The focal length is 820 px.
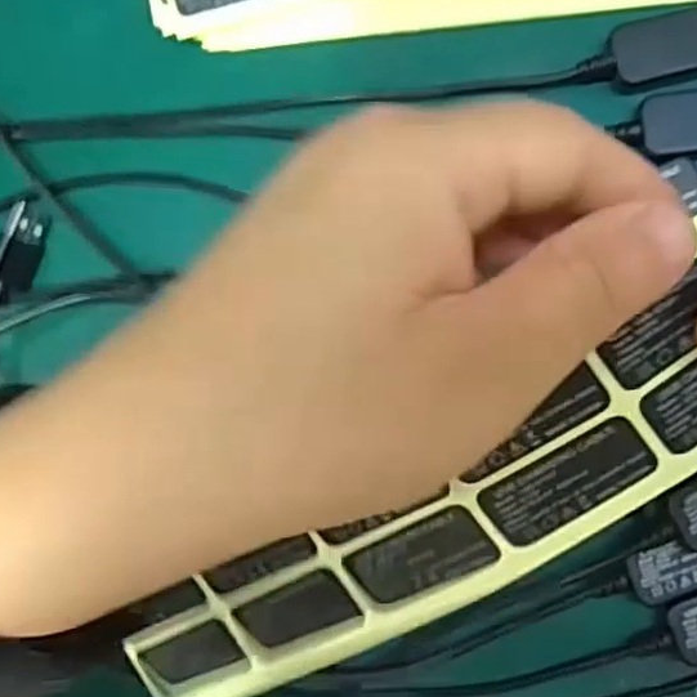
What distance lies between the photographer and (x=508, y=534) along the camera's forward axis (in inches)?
7.03

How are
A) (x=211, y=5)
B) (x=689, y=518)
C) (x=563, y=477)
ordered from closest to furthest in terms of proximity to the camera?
(x=563, y=477)
(x=689, y=518)
(x=211, y=5)

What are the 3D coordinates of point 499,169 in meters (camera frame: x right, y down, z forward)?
(0.026, -0.030, 0.135)

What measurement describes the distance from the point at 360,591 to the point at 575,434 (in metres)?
0.068

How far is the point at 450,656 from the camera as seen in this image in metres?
0.275

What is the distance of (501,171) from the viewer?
0.135 m

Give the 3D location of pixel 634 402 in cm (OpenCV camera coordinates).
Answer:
(5.9, 1.1, 16.1)

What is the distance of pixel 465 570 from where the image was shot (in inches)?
7.30

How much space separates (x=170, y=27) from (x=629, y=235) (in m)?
0.213

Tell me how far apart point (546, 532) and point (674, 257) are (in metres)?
0.069

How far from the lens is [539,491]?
0.566 feet

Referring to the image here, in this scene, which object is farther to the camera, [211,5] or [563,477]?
[211,5]

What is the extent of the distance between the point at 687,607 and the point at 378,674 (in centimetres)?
10.6

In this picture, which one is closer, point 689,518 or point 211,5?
point 689,518

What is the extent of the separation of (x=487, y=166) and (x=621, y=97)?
0.173m

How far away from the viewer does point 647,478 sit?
17.0cm

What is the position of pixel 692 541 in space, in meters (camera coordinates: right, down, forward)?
(0.109, 0.061, 0.246)

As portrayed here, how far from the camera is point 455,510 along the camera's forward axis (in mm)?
179

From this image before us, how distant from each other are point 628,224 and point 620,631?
17.9 cm

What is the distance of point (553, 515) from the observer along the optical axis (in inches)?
6.89

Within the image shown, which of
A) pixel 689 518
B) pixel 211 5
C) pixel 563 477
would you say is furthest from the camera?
pixel 211 5

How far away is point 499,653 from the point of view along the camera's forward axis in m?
0.275
